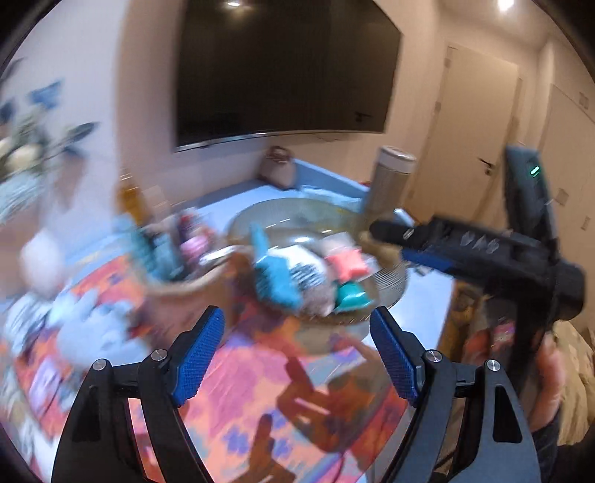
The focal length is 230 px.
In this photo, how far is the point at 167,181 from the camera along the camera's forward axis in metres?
0.427

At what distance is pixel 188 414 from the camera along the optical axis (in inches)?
6.71

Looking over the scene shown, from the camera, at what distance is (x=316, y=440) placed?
171 millimetres

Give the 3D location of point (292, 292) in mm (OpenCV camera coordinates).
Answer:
(-3, 48, 239)

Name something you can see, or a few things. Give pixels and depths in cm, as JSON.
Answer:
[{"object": "patterned cloth", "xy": [260, 401], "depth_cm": 19.9}]

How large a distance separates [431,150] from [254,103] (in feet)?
7.390

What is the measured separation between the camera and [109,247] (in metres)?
0.332

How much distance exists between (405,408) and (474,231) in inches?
8.84

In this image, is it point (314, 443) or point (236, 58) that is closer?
point (314, 443)

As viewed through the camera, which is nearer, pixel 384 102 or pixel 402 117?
pixel 384 102

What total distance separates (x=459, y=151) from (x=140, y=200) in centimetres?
246.5

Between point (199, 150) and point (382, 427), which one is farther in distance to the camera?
point (199, 150)

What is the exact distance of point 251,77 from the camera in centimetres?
34.0

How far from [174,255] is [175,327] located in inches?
2.72

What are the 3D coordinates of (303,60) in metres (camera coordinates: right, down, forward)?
(0.019, -0.433, 0.395)

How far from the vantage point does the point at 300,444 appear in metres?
0.167

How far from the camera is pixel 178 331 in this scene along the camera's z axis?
0.191 m

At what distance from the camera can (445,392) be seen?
4.9 cm
